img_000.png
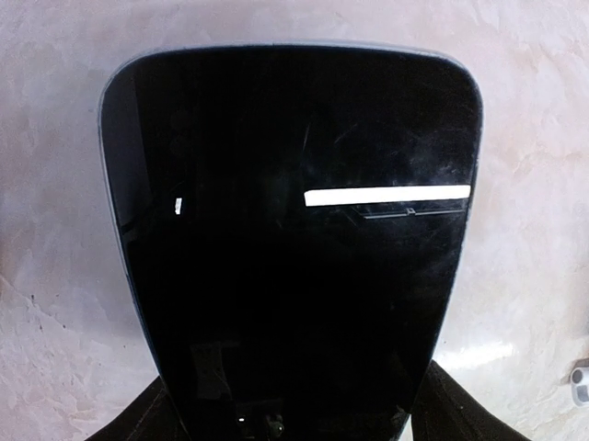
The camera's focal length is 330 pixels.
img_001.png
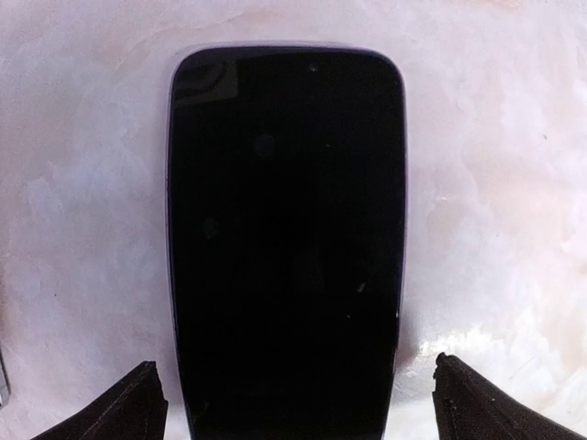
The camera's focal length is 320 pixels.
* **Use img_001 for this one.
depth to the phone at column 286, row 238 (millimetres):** 96
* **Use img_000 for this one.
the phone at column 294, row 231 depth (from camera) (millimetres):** 60
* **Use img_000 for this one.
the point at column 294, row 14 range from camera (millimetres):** 119
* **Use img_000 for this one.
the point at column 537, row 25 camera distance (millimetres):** 124
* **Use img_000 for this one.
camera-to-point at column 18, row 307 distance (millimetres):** 123
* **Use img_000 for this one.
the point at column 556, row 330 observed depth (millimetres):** 136
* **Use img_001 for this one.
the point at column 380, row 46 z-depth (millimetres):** 99
